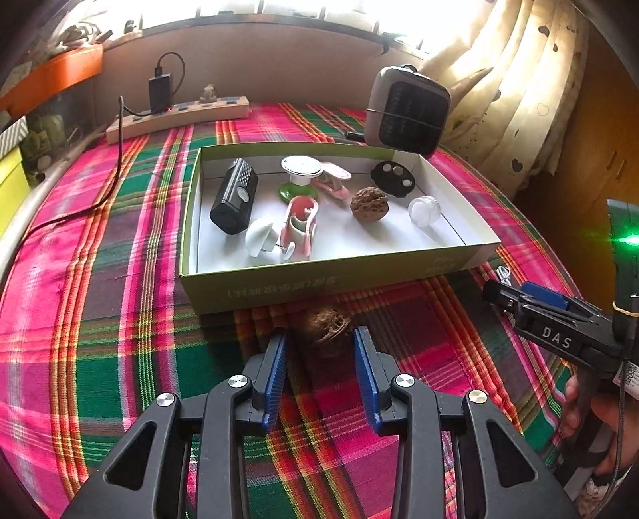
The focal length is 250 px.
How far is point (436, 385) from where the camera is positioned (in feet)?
0.409

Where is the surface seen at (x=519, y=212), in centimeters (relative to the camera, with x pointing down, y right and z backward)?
(-11.1, 37.7, -33.9)

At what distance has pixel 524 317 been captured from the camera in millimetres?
108

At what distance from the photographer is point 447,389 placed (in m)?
0.124

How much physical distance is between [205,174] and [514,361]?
1.030ft

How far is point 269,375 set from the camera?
8.2 cm

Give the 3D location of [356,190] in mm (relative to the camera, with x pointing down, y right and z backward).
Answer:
(-79, 36, -230)

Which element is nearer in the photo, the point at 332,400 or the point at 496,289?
the point at 332,400

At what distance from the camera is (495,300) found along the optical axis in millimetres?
164

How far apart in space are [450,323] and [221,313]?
15.1 cm

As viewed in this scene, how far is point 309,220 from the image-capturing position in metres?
0.162

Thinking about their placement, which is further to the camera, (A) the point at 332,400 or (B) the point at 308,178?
(B) the point at 308,178

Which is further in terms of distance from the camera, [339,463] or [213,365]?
[213,365]

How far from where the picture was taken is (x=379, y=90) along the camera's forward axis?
24.9cm

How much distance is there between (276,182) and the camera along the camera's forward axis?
21.4 cm

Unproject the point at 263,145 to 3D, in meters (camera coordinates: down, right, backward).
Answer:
(-0.113, -0.050, -0.198)

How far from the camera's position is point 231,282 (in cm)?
11.0

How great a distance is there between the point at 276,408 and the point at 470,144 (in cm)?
86.6

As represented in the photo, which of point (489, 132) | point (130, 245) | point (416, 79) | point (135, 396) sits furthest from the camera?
point (489, 132)

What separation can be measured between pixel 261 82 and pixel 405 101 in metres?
0.352

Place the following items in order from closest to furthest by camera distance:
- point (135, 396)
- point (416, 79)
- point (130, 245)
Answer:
point (135, 396) < point (130, 245) < point (416, 79)

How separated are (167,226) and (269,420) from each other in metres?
0.164

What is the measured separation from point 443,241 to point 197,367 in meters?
0.219
